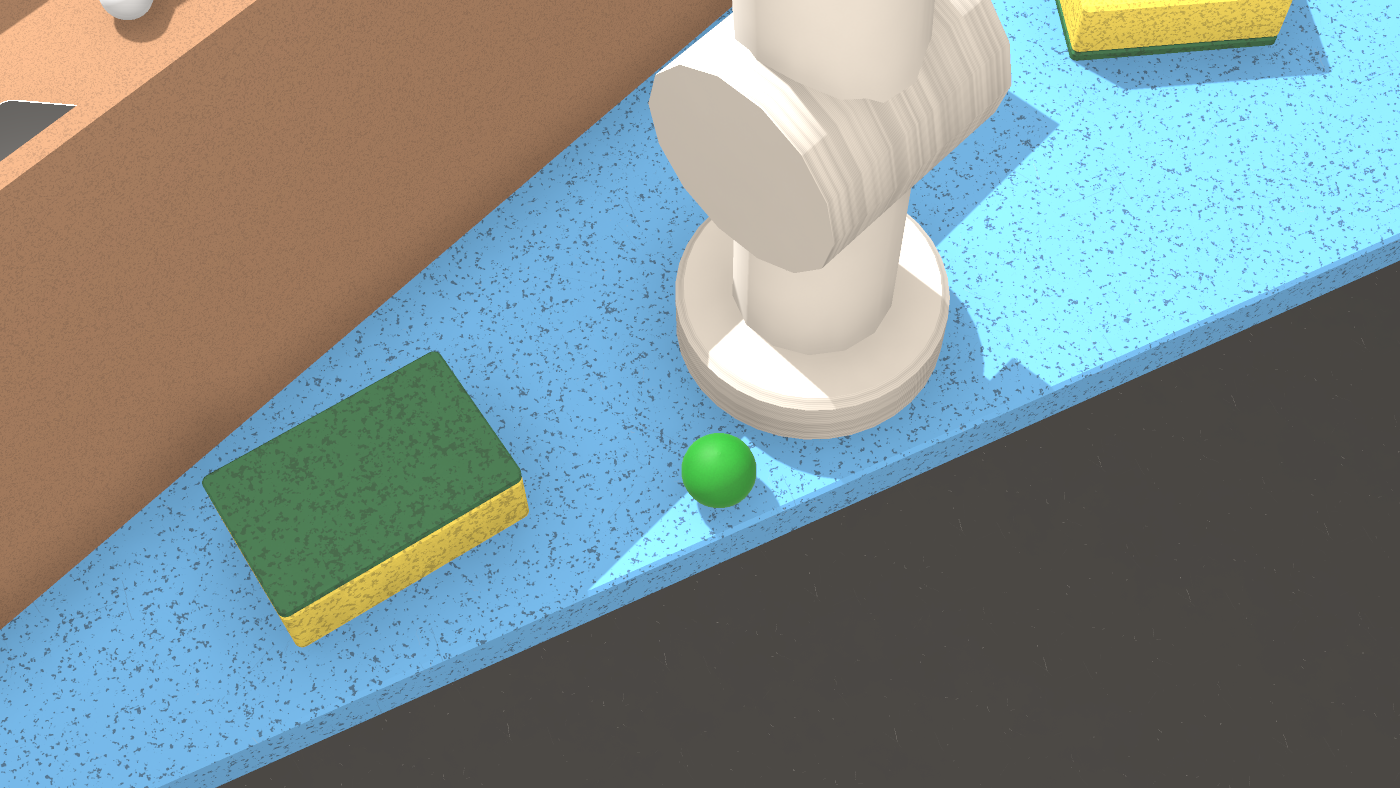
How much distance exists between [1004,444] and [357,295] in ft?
3.73

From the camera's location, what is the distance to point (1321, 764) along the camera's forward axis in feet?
5.46

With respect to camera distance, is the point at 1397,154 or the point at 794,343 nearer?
the point at 794,343

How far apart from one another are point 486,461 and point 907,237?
21.9 cm

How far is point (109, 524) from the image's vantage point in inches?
30.03

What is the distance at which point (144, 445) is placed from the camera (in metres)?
0.75

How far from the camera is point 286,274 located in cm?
75.1

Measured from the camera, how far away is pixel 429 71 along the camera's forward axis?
741 millimetres

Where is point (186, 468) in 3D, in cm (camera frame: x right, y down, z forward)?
(-23.0, 3.3, 78.3)

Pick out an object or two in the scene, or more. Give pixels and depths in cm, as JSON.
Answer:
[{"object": "sponge", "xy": [368, 497], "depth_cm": 73.2}]

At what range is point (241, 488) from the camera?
2.410 ft

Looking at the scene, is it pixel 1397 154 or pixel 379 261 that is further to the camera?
pixel 1397 154

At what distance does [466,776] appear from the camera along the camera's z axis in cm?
166.2

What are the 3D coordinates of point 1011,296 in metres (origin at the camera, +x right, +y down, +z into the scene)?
(0.147, -0.046, 0.827)

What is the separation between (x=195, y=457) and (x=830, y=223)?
326 millimetres

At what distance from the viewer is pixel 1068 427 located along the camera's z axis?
6.043ft

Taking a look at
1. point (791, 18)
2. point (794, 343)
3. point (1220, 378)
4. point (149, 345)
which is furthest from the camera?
point (1220, 378)

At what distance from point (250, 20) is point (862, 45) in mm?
222
